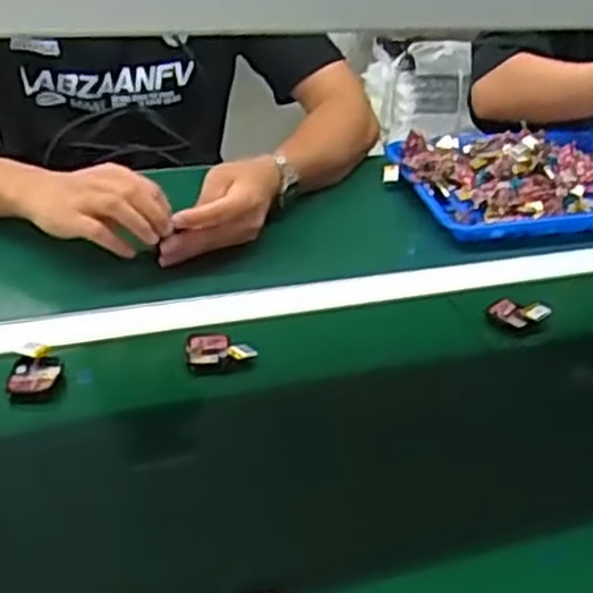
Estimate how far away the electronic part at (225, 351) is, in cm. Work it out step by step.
Edges: (184, 354), (257, 351)
True span ~ 6.1 cm
Span in pixels = sqrt((257 - 184)**2 + (354 - 351)**2) = 73 px
Focal length ~ 820 px
Depth = focal length * true span / span in pixels = 820 * 6.1 / 73 = 68.5 cm
